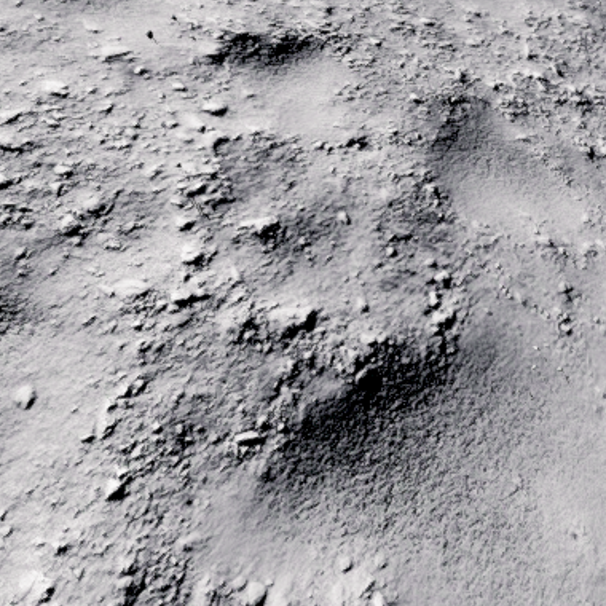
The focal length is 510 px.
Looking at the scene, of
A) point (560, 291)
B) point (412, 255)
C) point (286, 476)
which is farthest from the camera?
point (560, 291)

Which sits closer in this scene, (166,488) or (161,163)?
(166,488)

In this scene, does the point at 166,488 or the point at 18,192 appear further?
the point at 18,192

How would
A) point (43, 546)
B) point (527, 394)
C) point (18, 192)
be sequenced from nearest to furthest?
point (43, 546) < point (18, 192) < point (527, 394)

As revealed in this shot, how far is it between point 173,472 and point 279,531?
0.33 m

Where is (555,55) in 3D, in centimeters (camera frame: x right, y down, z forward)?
(197, -194, 374)

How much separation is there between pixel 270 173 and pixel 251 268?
20.6 inches

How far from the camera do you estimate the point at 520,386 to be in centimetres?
199

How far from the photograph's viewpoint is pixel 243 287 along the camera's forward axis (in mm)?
1844

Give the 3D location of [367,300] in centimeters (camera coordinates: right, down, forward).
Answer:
(25, -2, 197)

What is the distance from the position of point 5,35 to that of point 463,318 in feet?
7.52

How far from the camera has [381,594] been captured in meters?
1.46

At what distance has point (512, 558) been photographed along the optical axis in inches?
64.1

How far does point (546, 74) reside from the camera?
351 centimetres

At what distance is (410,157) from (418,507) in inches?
65.1

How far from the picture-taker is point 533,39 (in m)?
3.77

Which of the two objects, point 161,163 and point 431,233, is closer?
point 161,163

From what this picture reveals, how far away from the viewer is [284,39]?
108 inches

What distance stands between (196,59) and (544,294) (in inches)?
79.1

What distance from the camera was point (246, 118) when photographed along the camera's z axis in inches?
91.4

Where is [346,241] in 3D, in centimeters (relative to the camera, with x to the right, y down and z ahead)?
(19, -26, 211)

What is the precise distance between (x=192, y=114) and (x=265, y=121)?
34 cm

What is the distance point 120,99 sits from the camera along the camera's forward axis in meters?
2.16
